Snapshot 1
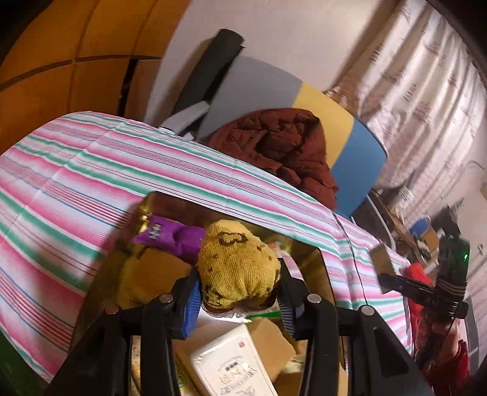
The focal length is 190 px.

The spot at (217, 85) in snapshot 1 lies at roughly 83.9 centimeters from the camera.
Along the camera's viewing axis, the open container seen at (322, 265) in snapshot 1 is 26.1 centimeters out.
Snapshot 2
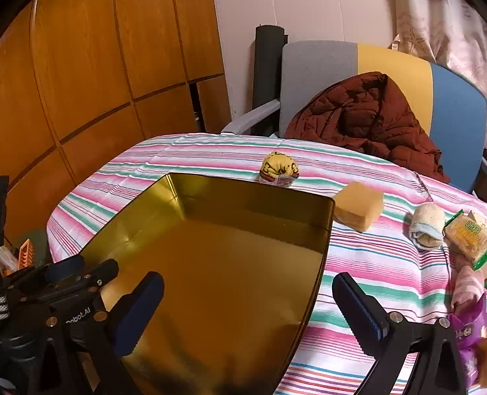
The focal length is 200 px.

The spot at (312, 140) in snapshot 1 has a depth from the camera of 77.9 centimeters.
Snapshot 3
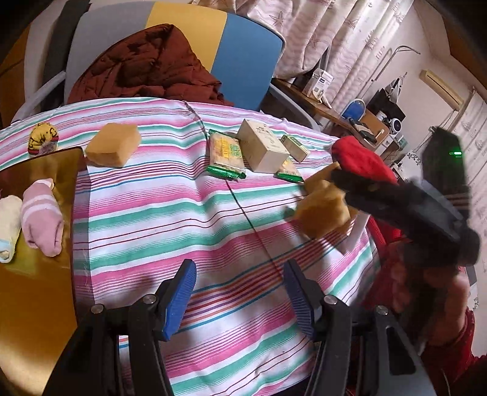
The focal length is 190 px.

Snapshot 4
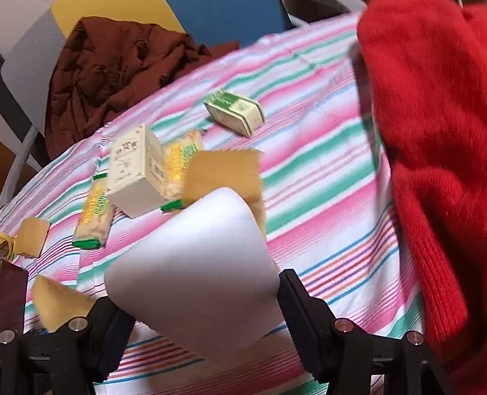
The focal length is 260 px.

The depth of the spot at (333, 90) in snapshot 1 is 89.3 centimeters.
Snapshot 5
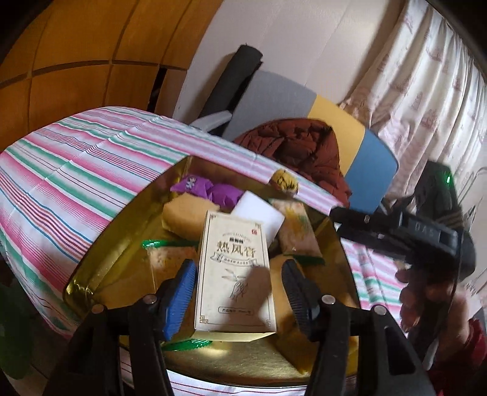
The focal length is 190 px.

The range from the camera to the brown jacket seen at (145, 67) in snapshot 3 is 51.2 centimeters.
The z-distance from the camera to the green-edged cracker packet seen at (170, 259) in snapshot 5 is 16.6 centimeters.
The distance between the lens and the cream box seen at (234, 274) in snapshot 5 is 11.7 centimeters.
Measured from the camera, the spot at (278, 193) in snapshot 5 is 30.7 centimeters away.
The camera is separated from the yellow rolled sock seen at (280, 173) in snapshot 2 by 28.4 centimeters.
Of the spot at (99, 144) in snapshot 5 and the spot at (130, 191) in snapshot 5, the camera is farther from the spot at (99, 144) in snapshot 5.
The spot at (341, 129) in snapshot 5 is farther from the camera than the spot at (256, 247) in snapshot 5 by 75.0 centimeters.
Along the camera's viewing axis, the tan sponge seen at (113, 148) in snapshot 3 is 18.4 centimeters out.
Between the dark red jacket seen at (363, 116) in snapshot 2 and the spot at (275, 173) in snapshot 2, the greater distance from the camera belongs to the dark red jacket seen at (363, 116) in snapshot 2.
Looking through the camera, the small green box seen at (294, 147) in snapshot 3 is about 39.2 centimeters away.
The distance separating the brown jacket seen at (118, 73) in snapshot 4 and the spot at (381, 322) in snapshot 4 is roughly 84.8 centimeters.
